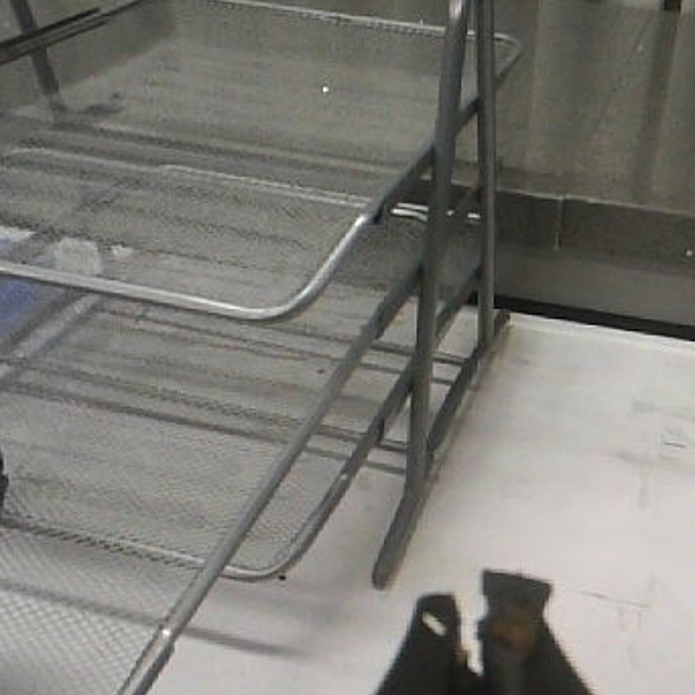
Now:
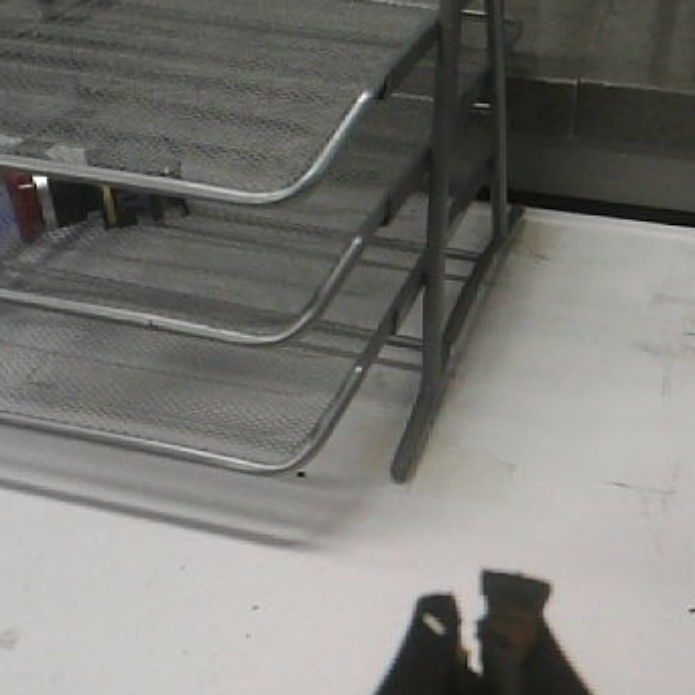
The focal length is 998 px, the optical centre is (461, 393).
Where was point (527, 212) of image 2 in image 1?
[512, 317]
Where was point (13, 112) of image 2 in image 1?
[20, 221]
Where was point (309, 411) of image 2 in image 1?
[294, 516]
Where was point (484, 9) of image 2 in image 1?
[477, 131]
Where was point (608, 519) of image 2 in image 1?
[585, 630]
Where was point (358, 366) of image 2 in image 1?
[344, 472]
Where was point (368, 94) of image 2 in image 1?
[365, 217]
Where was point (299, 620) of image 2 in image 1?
out of view
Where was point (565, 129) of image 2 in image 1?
[551, 240]
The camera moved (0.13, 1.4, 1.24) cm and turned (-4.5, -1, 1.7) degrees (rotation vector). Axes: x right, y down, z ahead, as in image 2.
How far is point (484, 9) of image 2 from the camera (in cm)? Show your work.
Match in image 1: (477, 131)
Lens distortion: small
With the camera's turn undone = (477, 131) rotated by (4.5, 1, -1.7) degrees = (486, 45)
Parallax in y = 45 - 9 = 36 px
Pixels from centre = 45 - 393 = -348 px
Depth = (focal length · move down - pixels from centre · move ahead) / parallax = (998 · 1.4 - (-348) · 1.24) / 36 = (1397.2 - (-431.52)) / 36 = 1828.72 / 36 = 50.8 cm
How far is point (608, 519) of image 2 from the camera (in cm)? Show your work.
Match in image 1: (585, 630)
Lens distortion: small
With the camera's turn undone = (585, 630) rotated by (4.5, 1, -1.7) degrees = (606, 545)
Parallax in y = 545 - 519 = 26 px
Pixels from centre = 545 - 393 = 152 px
Depth = (focal length · move down - pixels from centre · move ahead) / parallax = (998 · 1.4 - 152 · 1.24) / 26 = (1397.2 - 188.48) / 26 = 1208.72 / 26 = 46.5 cm
